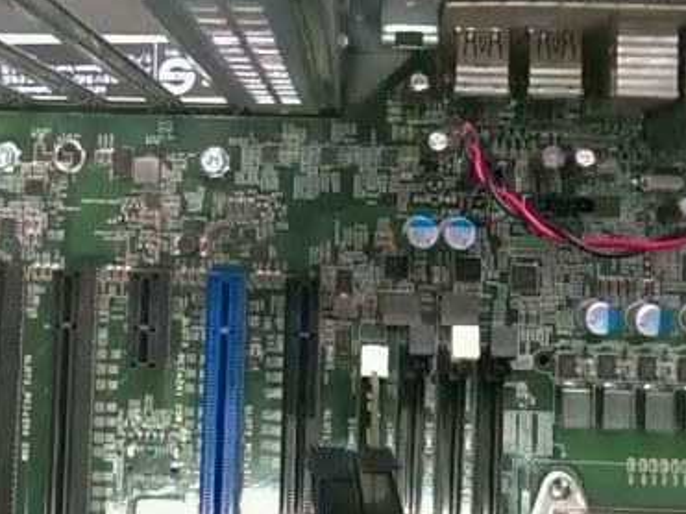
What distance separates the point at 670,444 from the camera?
0.195 m

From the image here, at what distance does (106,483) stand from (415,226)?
10.8cm

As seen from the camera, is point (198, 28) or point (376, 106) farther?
point (376, 106)

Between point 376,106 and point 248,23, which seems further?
point 376,106

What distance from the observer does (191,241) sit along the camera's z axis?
19.3 cm

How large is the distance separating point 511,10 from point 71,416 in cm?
15.1

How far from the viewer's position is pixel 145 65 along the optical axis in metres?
0.148

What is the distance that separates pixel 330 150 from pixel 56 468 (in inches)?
4.44

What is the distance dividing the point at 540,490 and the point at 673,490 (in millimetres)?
34

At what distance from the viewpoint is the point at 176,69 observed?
15.0cm

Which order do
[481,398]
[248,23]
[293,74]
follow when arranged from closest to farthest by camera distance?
[248,23] < [293,74] < [481,398]

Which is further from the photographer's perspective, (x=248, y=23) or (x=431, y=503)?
(x=431, y=503)

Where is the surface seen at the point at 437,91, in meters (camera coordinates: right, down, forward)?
(0.025, -0.044, 0.192)

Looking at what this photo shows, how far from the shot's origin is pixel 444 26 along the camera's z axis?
0.170m

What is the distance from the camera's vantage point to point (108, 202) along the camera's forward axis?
19.7cm

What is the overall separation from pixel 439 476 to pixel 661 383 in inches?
2.46

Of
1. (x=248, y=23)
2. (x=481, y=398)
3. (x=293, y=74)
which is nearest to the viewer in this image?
(x=248, y=23)

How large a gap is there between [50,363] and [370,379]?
8.6 cm

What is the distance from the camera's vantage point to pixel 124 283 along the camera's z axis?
0.645ft

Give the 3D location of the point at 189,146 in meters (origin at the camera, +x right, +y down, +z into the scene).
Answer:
(-0.042, -0.030, 0.196)

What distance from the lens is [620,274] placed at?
0.195m

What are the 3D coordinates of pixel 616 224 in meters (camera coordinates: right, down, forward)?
(0.072, -0.009, 0.194)

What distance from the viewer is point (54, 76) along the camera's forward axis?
6.28 inches
